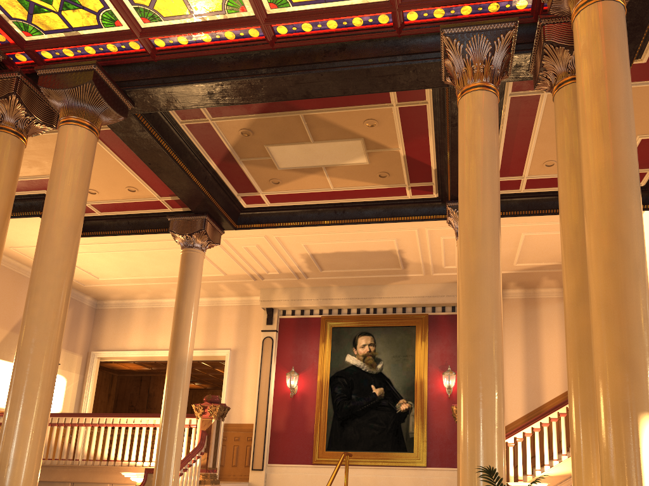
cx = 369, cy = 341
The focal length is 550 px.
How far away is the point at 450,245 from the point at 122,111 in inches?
246

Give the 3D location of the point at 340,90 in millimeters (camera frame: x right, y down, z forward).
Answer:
(-316, -2576, 5664)

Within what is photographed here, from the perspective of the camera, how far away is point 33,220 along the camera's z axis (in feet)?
32.2

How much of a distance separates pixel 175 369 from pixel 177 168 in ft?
9.26

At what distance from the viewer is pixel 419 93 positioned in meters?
6.12

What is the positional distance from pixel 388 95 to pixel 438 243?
442 centimetres

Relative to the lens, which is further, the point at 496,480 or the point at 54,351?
the point at 54,351

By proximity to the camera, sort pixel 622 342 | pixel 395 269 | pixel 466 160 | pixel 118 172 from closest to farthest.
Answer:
pixel 622 342, pixel 466 160, pixel 118 172, pixel 395 269

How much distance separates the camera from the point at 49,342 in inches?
195

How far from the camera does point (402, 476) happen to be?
472 inches

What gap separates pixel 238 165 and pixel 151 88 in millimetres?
2017

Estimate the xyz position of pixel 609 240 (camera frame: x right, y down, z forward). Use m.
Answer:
(1.50, -0.63, 3.45)

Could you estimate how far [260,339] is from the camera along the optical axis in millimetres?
13528

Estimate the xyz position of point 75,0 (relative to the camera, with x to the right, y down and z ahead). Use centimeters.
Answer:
(-269, -309, 499)

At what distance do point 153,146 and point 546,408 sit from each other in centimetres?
932

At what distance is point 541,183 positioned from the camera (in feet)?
26.0

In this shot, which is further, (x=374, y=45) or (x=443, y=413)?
(x=443, y=413)

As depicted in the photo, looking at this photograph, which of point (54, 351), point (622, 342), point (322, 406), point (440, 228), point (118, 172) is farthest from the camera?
point (322, 406)

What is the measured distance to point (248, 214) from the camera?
8.94 meters

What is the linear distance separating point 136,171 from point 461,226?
5480mm

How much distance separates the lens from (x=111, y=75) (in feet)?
18.9

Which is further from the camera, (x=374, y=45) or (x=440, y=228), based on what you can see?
(x=440, y=228)

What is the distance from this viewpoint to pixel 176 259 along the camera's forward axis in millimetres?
11475
